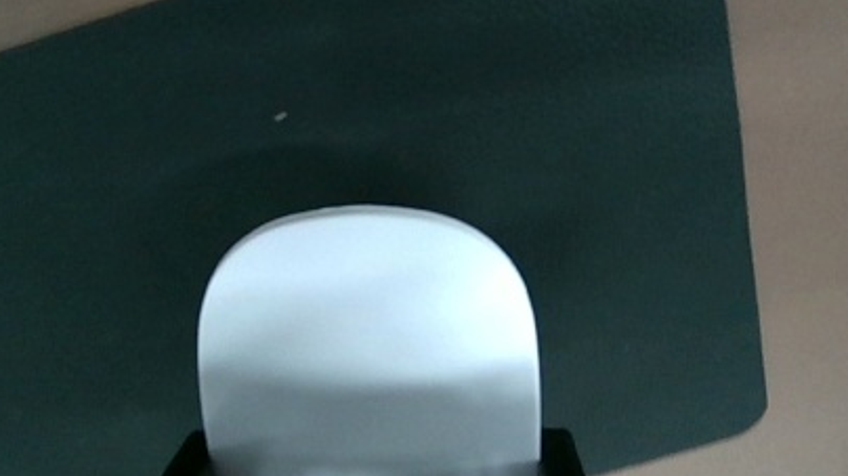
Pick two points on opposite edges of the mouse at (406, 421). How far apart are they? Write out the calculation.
True size ~ 5.9 cm
Edge pixels: (204, 428), (539, 417)
Size in pixels = sqrt((539 - 204)**2 + (428 - 417)**2) = 335 px
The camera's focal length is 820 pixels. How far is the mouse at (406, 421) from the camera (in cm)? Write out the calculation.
Distance from the camera = focal length * true size / size in pixels = 820 * 5.9 / 335 = 14.4 cm
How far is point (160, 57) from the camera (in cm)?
15.4
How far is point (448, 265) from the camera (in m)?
0.134
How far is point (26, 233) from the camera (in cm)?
16.9
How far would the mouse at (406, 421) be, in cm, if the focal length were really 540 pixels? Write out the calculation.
Distance from the camera = focal length * true size / size in pixels = 540 * 5.9 / 335 = 9.5 cm
